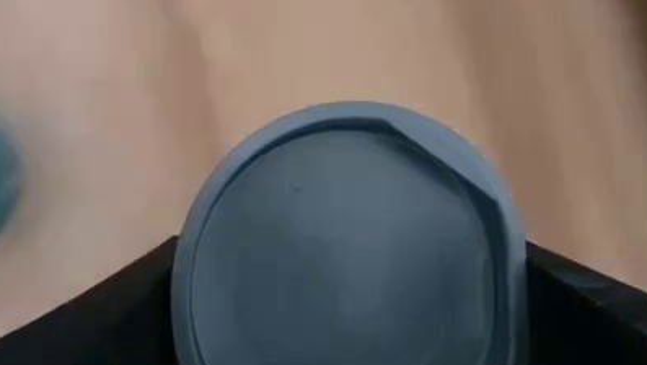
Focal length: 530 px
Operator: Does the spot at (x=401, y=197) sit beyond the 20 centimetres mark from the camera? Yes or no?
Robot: No
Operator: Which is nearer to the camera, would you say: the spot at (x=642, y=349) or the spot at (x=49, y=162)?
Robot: It's the spot at (x=642, y=349).
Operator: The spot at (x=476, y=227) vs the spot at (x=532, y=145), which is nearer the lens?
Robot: The spot at (x=476, y=227) is the nearer one.
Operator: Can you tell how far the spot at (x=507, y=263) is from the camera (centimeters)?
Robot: Its depth is about 9.5 centimetres.
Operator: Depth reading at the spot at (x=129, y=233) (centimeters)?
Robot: The camera is 19.2 centimetres from the spot at (x=129, y=233).
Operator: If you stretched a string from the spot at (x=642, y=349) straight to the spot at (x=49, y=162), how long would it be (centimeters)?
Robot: I'd say 18.8 centimetres.
